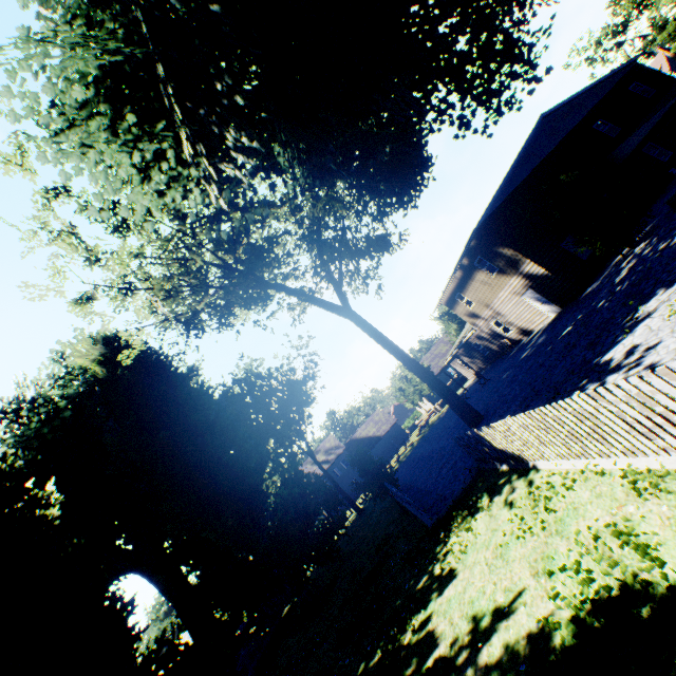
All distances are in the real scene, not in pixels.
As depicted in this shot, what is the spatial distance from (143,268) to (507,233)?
76.5ft

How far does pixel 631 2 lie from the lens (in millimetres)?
49156

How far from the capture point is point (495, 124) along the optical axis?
1248 cm

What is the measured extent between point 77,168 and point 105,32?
428cm

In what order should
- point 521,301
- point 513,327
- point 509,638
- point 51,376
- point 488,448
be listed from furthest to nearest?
point 51,376 → point 513,327 → point 521,301 → point 488,448 → point 509,638

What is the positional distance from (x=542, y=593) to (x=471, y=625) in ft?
5.11

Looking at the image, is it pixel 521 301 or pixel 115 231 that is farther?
pixel 521 301

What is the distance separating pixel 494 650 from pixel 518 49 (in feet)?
48.9

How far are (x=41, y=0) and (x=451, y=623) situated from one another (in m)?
16.0

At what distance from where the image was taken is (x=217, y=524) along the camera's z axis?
69.7 ft

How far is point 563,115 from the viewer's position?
78.7ft

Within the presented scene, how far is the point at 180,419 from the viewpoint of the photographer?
2262 centimetres

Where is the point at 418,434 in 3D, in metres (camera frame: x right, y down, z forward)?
(9.96, 11.91, 41.66)

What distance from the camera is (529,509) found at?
6.69 meters

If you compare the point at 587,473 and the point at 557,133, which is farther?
the point at 557,133

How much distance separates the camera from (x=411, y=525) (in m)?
18.2

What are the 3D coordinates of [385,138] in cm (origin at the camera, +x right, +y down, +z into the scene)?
(210, -888, 1507)

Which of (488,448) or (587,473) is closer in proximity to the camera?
(587,473)

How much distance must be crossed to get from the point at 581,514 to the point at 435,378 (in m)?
12.5

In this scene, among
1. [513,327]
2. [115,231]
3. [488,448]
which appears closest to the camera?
[488,448]

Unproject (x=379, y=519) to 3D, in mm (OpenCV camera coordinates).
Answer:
(3065, 13306, 24828)

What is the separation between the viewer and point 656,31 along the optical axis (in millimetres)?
41469

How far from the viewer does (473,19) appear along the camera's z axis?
38.0ft
